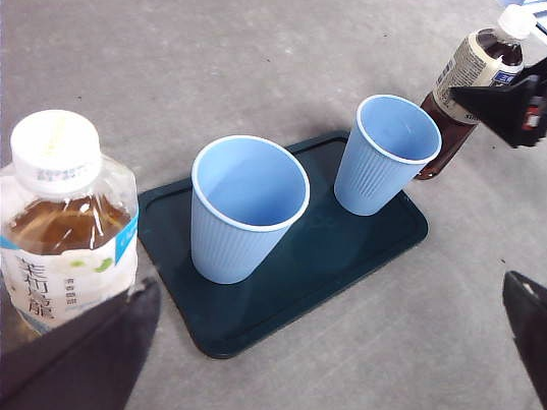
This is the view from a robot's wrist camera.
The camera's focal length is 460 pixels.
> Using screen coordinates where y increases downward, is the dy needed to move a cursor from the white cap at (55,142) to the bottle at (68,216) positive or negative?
Positive.
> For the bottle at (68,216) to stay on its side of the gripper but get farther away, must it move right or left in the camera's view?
Left.
